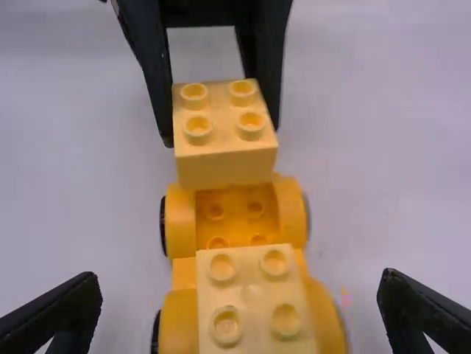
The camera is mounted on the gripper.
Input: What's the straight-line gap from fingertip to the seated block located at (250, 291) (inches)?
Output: approx 0.4 in
